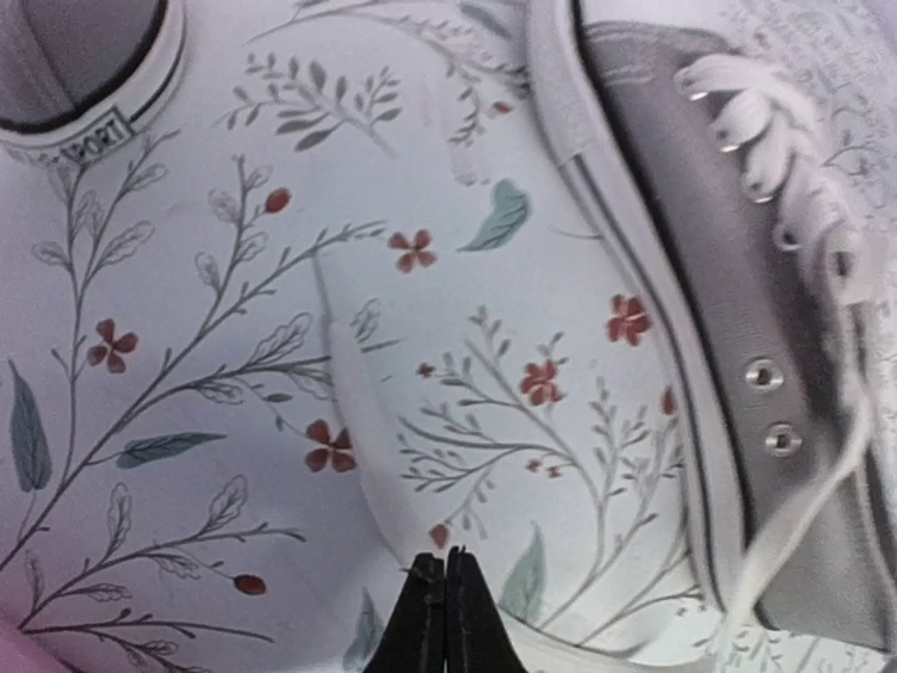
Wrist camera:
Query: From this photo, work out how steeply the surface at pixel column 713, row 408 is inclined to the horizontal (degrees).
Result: 83
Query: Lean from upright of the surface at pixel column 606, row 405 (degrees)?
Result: 90
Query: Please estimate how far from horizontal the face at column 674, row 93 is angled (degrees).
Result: 36
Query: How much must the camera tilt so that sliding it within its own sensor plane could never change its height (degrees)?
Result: 17
